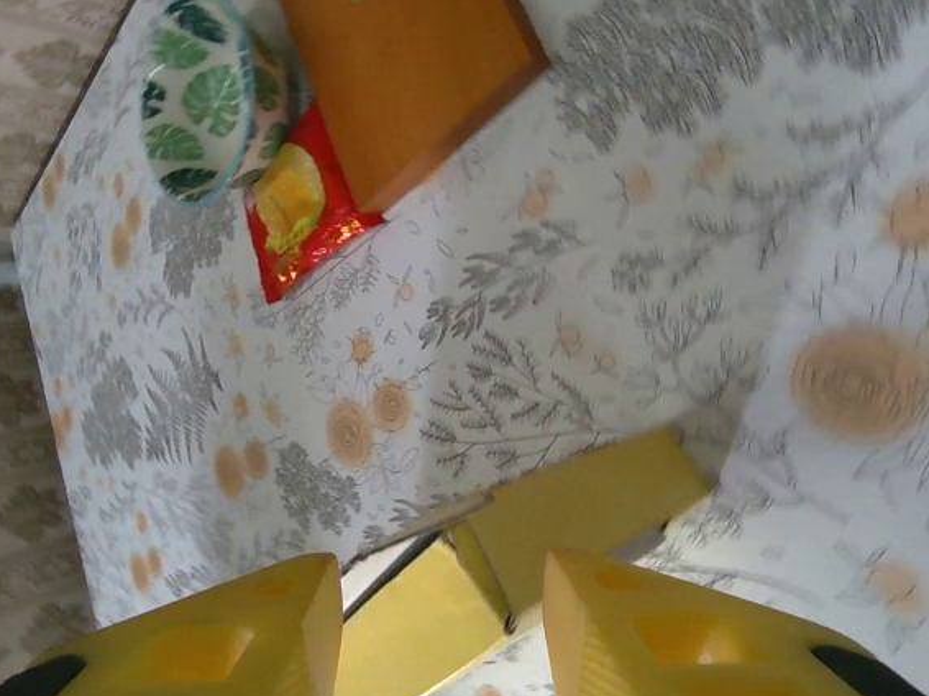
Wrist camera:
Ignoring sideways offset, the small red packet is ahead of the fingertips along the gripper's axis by 295 mm.
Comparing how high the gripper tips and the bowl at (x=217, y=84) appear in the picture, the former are lower.
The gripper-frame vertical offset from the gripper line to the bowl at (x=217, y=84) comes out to 46 mm up.
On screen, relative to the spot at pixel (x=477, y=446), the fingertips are lower.
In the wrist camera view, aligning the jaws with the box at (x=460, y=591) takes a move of 5 mm to the right and 50 mm down.
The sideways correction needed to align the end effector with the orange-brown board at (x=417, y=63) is 7 mm to the left.
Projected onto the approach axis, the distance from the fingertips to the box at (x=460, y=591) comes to 45 mm.
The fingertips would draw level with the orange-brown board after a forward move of 256 mm.
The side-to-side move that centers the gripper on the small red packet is 74 mm to the left.
